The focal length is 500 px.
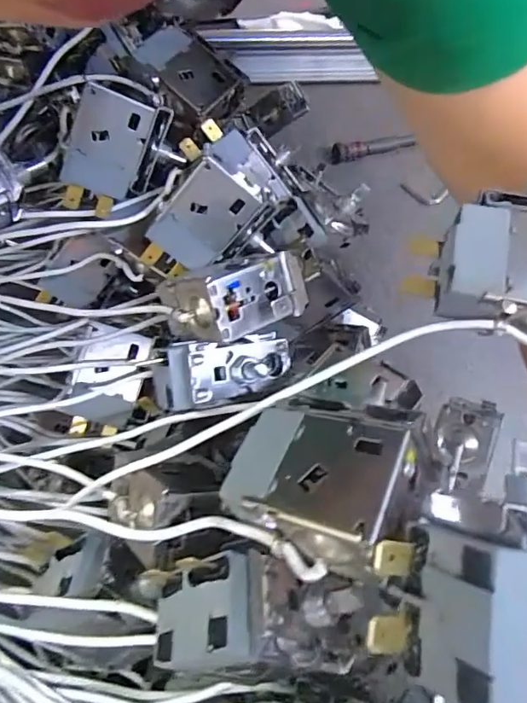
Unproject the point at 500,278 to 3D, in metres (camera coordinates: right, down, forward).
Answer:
(0.064, -0.020, 0.136)

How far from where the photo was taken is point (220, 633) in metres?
0.13

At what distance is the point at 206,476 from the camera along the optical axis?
0.599ft

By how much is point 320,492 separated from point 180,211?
12.5cm

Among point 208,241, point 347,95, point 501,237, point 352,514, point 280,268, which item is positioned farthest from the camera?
point 347,95

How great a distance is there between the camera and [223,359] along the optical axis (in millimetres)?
183

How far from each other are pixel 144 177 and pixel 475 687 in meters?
0.20

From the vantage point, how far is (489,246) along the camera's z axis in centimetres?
13.9

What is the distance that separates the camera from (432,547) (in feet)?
0.36

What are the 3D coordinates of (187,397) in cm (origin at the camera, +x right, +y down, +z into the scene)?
(-2.7, 1.6, 18.1)

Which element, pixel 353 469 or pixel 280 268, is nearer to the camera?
pixel 353 469

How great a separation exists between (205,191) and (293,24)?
326mm

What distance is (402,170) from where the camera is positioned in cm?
41.5

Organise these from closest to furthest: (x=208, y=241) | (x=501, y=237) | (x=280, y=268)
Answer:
(x=501, y=237) → (x=280, y=268) → (x=208, y=241)

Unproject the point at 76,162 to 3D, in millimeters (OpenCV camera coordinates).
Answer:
(-79, -80, 200)

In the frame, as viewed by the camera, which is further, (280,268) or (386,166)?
(386,166)

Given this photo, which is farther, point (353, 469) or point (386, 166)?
point (386, 166)

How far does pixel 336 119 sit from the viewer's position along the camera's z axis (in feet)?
1.34

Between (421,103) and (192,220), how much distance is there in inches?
4.53

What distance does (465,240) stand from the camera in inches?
5.50

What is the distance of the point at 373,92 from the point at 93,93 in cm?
28.7

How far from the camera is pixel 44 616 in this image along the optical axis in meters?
0.18

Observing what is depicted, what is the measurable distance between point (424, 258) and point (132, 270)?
0.27 meters
